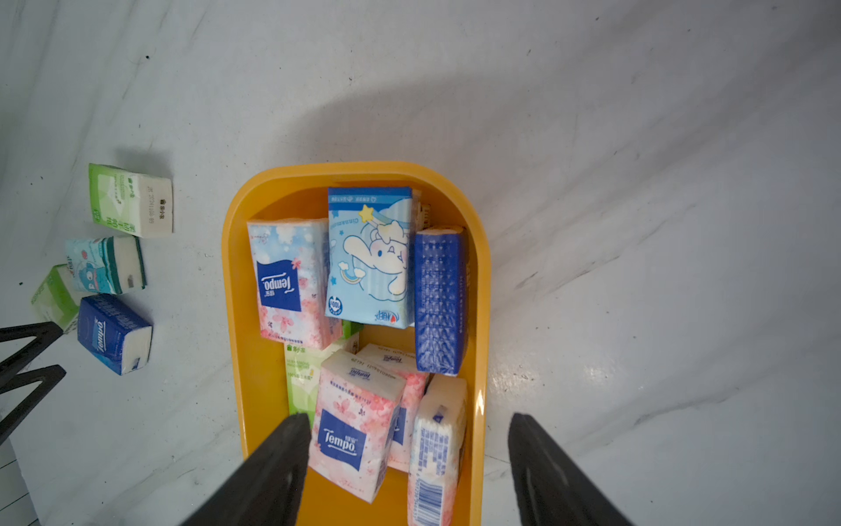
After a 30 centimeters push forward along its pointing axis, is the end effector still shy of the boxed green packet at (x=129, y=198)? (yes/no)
no

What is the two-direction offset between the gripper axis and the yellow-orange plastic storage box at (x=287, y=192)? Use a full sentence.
Aligning the claw with the yellow-orange plastic storage box at (x=287, y=192) in the gripper frame takes 75 millimeters left and 44 millimeters up.

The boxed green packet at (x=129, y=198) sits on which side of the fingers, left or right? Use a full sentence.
From the hand's current position, the boxed green packet at (x=129, y=198) is to the left.

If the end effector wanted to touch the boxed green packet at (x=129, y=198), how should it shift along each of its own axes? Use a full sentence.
Measured from the fingertips in the tool frame, the boxed green packet at (x=129, y=198) lies 245 millimeters left, 21 millimeters up and 187 millimeters forward.

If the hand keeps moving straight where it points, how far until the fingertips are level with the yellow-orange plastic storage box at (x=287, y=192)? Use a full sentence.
In the pointing direction, the distance still to close between the jaws and the yellow-orange plastic storage box at (x=287, y=192) is 113 millimeters.

